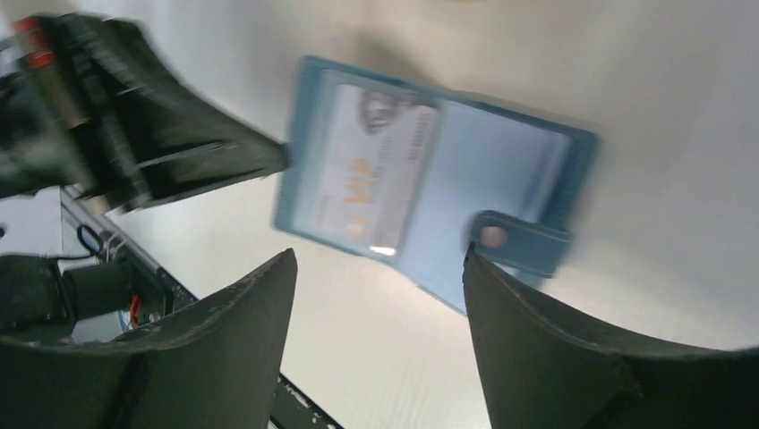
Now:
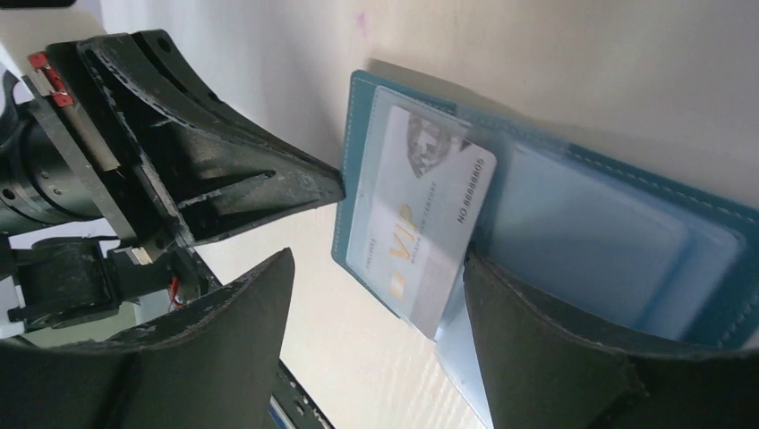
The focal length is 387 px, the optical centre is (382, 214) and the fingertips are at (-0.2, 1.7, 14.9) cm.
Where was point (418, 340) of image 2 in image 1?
[383, 276]
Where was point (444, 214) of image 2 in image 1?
[398, 157]
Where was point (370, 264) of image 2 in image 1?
[324, 219]
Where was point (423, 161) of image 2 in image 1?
[375, 122]
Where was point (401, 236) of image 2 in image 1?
[357, 185]
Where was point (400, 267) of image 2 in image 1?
[358, 211]
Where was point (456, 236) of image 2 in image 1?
[409, 172]
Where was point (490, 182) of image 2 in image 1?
[433, 129]
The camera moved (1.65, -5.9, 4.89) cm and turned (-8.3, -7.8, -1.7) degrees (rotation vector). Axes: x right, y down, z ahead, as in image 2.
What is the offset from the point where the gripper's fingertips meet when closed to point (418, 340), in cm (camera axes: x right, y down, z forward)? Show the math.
In image 1: (383, 276)
Lens distortion: small
Without the rotation = (383, 276) rotated by (8.3, 7.8, 1.7) degrees = (435, 220)
Parallax in y = 220 - 340 = -120 px
Pixels from centre = 220 - 214 = 6 px
Depth = (focal length * move down - pixels from centre * move ahead) / parallax = (387 * (-5.9) - 6 * 4.89) / (-120) = (-2283.3 - 29.34) / (-120) = -2312.64 / (-120) = 19.3 cm
Right of the camera = (x - centre x) * depth / focal length = (418 - 382) * 19.3 / 387 = 1.8 cm
Down from the camera = (y - centre y) * depth / focal length = (340 - 214) * 19.3 / 387 = 6.3 cm
From the fingertips = (right, down, depth) - fingertips = (1.8, 6.3, 19.3) - (-0.2, 1.7, 14.9) = (2.0, 4.6, 4.4) cm
Would closing now pinch that exact spot? no
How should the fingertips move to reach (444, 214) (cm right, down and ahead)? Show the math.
In image 1: (398, 157)
Lens distortion: small
Without the rotation = (398, 157) rotated by (8.3, 7.8, 1.7) degrees = (456, 98)
Parallax in y = 98 - 214 = -116 px
Pixels from centre = 98 - 214 = -116 px
Depth = (focal length * move down - pixels from centre * move ahead) / parallax = (387 * (-5.9) - (-116) * 4.89) / (-116) = (-2283.3 - (-567.24)) / (-116) = -1716.06 / (-116) = 14.8 cm
Right of the camera = (x - centre x) * depth / focal length = (444 - 382) * 14.8 / 387 = 2.4 cm
Down from the camera = (y - centre y) * depth / focal length = (214 - 214) * 14.8 / 387 = 0.0 cm
From the fingertips = (right, down, depth) - fingertips = (2.4, 0.0, 14.8) - (-0.2, 1.7, 14.9) = (2.6, -1.7, -0.1) cm
Would closing now pinch that exact spot? maybe
